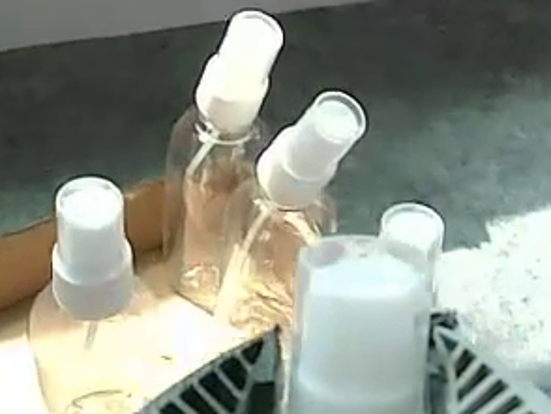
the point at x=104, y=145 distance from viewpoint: 0.44 metres
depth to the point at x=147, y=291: 0.38 metres
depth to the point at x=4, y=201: 0.40 metres
